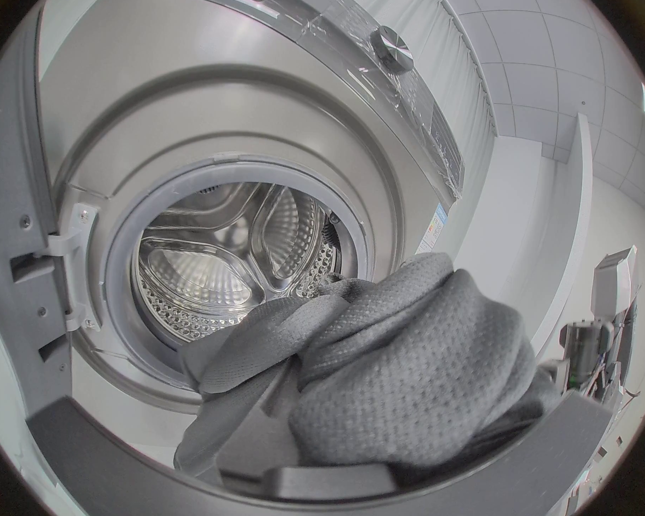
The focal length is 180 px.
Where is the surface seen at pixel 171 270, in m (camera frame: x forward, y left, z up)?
(0.358, 0.360, -0.033)

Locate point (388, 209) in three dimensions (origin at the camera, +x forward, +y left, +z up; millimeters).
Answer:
(226, -86, 63)

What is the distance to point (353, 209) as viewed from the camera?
0.20 m

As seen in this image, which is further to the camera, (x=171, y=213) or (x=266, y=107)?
(x=171, y=213)

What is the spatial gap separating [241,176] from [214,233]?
1.043 feet

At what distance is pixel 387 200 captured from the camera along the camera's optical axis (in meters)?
0.22

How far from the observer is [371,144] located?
171 mm

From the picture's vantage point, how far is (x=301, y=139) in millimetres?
143

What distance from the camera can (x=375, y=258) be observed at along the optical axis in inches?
10.18

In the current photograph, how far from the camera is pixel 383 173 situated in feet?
0.65

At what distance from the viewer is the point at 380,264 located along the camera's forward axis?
26.9 centimetres

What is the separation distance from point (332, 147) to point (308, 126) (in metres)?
0.03

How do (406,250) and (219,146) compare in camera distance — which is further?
(406,250)

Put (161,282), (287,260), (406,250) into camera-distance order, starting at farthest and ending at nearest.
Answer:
1. (287,260)
2. (161,282)
3. (406,250)

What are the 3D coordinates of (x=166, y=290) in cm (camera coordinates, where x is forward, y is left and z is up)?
(35.2, 37.2, -8.0)

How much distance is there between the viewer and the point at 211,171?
0.12 m

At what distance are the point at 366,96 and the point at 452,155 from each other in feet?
0.70

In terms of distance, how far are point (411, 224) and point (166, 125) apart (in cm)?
30.4

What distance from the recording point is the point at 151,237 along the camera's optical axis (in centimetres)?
31.4

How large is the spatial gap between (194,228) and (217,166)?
318 mm

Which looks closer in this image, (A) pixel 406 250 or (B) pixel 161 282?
(A) pixel 406 250

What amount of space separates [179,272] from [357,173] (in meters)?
0.44

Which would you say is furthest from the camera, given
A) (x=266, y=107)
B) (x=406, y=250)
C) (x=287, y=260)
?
(x=287, y=260)
